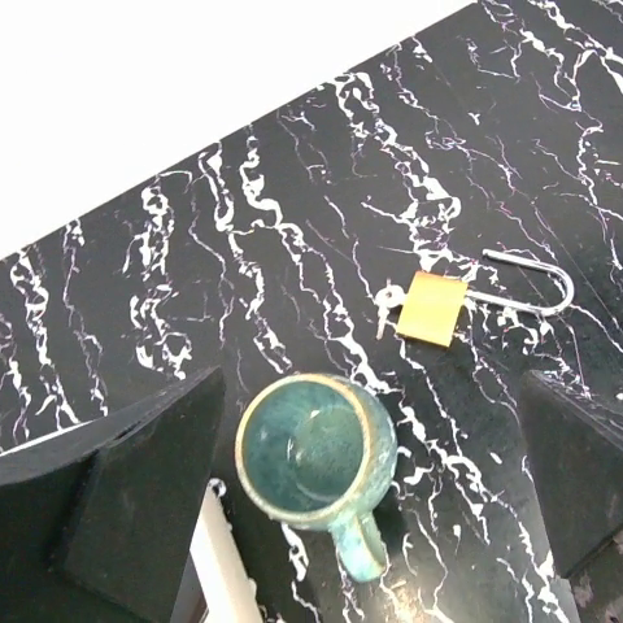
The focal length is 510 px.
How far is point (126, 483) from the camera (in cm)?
9.2
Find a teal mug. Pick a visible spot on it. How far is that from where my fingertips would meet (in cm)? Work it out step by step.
Where the fingertips would meet: pixel (369, 382), depth ≈ 14.9 cm
Teal mug: pixel (314, 438), depth ≈ 40.0 cm
Ahead = object depth - fingertip depth = 40.0 - 14.9 = 25.1 cm
Right of the fingertips ≈ -4.6 cm
Down from the fingertips ≈ 7.7 cm
Straight-line distance = sqrt(ahead^2 + right^2 + down^2) = sqrt(25.1^2 + (-4.6)^2 + 7.7^2) = 26.7 cm
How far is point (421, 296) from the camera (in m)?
0.414
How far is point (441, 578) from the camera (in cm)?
35.8
